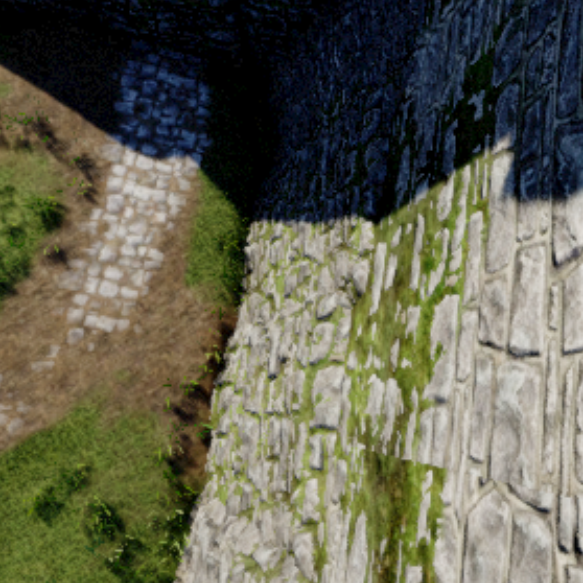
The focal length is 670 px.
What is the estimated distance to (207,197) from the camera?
616 inches

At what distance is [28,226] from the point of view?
49.2ft

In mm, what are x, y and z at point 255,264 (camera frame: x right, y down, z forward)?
(-666, -669, 14987)

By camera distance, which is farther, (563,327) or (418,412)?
(418,412)

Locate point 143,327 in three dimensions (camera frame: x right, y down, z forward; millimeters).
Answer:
(-2860, 562, 15116)

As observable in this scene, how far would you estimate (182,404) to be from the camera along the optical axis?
594 inches

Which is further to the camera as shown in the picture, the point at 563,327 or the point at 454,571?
the point at 454,571

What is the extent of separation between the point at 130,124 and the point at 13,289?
401 cm

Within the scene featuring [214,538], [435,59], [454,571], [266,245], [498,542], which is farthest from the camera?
[266,245]

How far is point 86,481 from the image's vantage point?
48.1ft

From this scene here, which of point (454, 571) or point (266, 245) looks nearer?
point (454, 571)

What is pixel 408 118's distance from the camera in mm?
9877

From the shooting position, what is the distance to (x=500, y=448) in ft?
18.8

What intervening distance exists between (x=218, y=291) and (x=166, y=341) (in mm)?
1411

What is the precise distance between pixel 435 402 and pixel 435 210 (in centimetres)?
232

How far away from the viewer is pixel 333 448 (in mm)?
10577

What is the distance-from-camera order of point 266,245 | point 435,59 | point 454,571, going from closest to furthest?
1. point 454,571
2. point 435,59
3. point 266,245

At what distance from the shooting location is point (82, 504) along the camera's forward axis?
14600 mm

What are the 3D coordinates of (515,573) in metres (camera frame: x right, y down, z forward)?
(1.71, 2.07, 5.28)

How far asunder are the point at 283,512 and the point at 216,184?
737 centimetres

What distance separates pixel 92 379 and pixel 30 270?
2.49 meters

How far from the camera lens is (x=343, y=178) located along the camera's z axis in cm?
1168

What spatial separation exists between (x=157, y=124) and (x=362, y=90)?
224 inches
